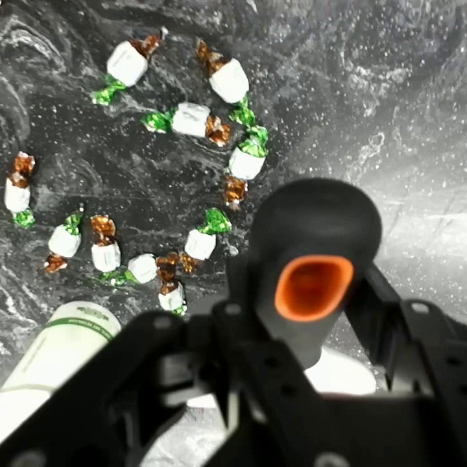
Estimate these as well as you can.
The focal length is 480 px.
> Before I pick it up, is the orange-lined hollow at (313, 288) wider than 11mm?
Yes
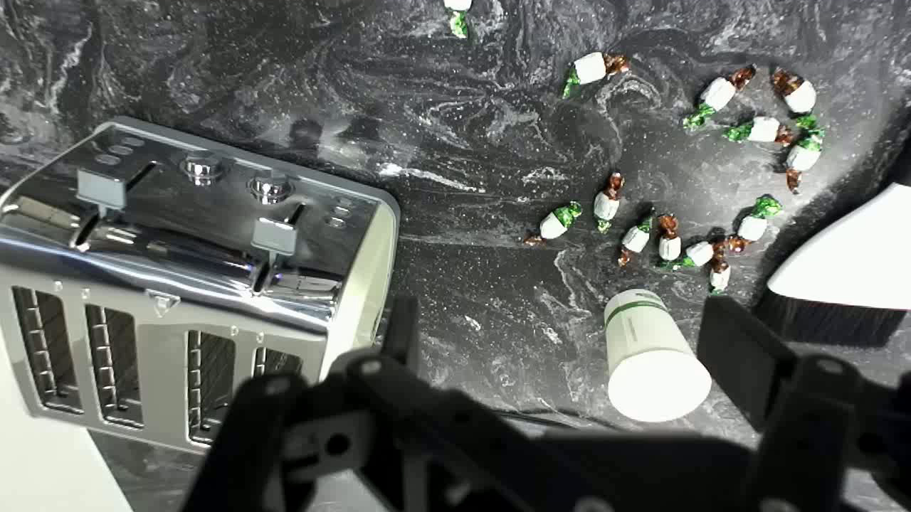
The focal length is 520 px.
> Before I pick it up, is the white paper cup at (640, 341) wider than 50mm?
Yes
